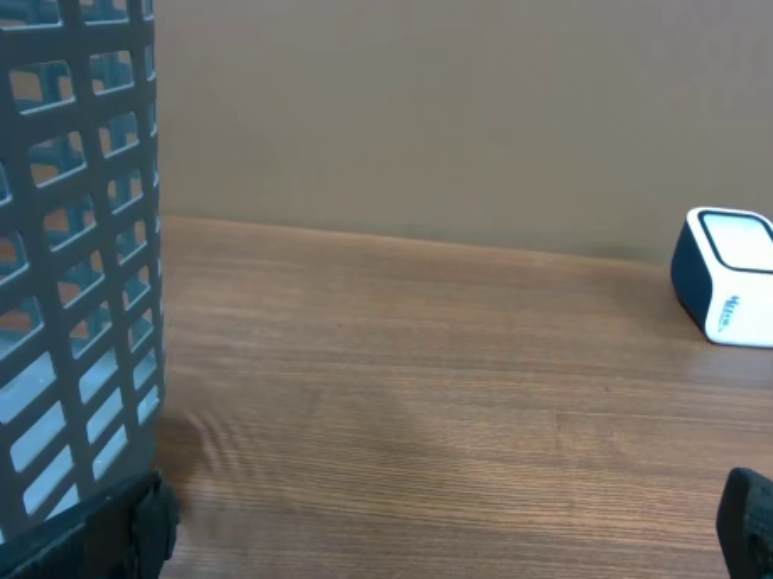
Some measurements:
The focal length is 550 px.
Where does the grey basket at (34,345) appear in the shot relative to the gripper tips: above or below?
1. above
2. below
1
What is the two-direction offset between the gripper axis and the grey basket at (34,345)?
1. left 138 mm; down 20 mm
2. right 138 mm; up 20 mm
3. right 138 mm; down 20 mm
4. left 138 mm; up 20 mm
1
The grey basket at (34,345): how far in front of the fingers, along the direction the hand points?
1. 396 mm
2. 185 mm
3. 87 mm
3
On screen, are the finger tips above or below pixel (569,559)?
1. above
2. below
1
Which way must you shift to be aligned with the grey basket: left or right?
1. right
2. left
2
